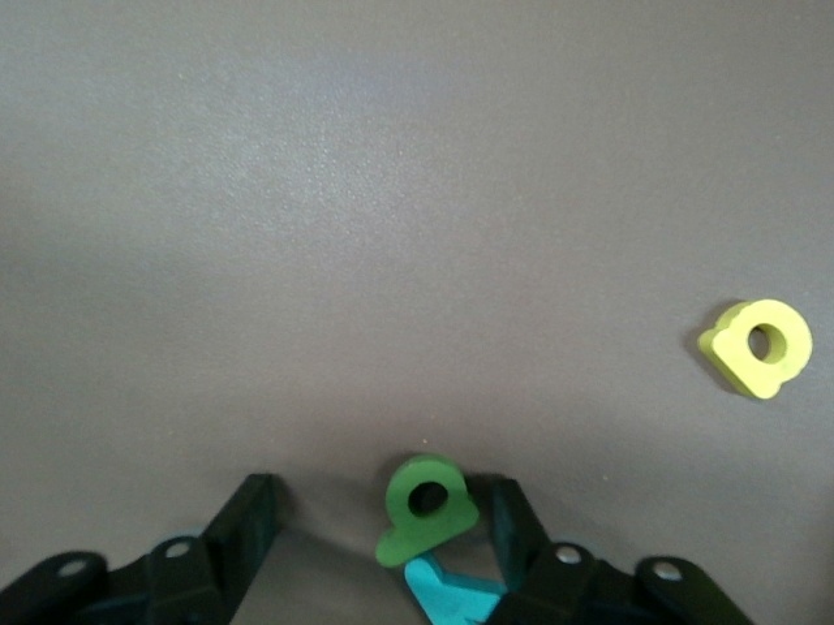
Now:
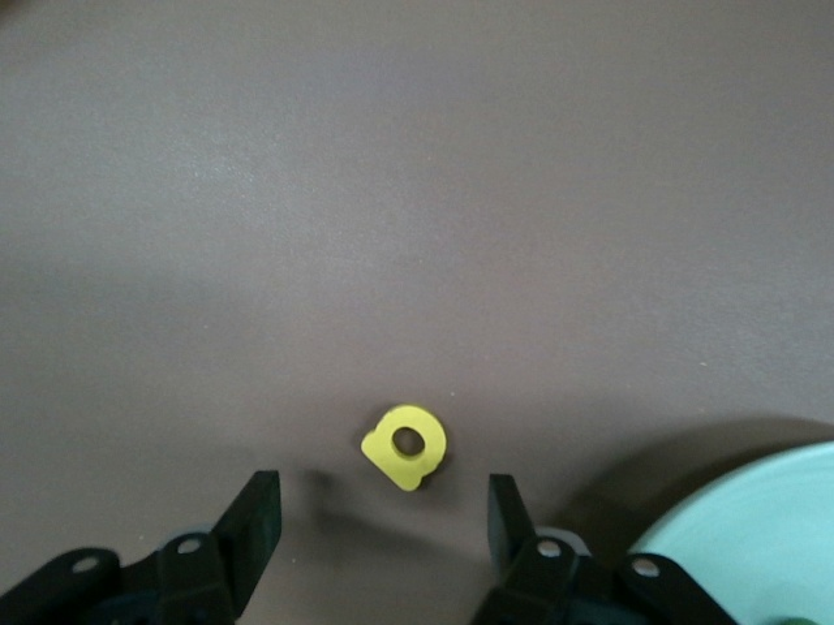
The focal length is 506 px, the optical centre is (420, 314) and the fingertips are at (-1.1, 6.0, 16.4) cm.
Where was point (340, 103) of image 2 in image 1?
out of view
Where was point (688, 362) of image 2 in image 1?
out of view
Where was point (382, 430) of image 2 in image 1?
[736, 328]
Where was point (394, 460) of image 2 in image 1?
[750, 363]
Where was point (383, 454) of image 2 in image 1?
[737, 356]
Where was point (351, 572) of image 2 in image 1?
[683, 499]
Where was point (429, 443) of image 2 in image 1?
[792, 343]
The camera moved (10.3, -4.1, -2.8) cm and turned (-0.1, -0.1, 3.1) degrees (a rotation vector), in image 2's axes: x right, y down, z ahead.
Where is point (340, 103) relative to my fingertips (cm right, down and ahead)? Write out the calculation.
Same point in image 1: out of view, so can't triangulate
Depth by eye ≈ 17.9 cm
Right of the camera = (x - centre x) · depth / focal length = (340 - 420) · 17.9 / 506 = -2.8 cm
Down from the camera = (y - centre y) · depth / focal length = (103 - 314) · 17.9 / 506 = -7.5 cm
Offset = (right, down, depth) - fingertips = (-2.8, -7.5, 17.9) - (-1.1, 6.0, 16.4) = (-1.7, -13.5, 1.5) cm
Is that point where the fingertips would close? no
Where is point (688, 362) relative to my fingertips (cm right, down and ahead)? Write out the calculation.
Same point in image 1: out of view, so can't triangulate
Depth by eye ≈ 17.4 cm
Right of the camera = (x - centre x) · depth / focal length = (688 - 420) · 17.4 / 506 = 9.2 cm
Down from the camera = (y - centre y) · depth / focal length = (362 - 314) · 17.4 / 506 = 1.7 cm
Offset = (right, down, depth) - fingertips = (9.2, 1.7, 17.4) - (-1.1, 6.0, 16.4) = (10.3, -4.3, 1.0) cm
Is that point where the fingertips would close? no
